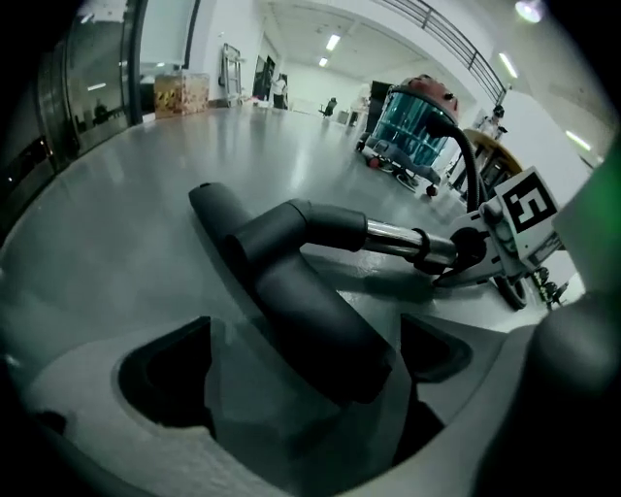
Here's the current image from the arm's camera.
Prompt: Where in the image can you see the vacuum canister?
Response: (417, 126)

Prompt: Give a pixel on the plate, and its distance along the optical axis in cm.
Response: I don't see the plate anywhere in the frame.

Prompt: What distance separates the spot at (344, 289) from the camera? Round it.
Response: about 16 cm

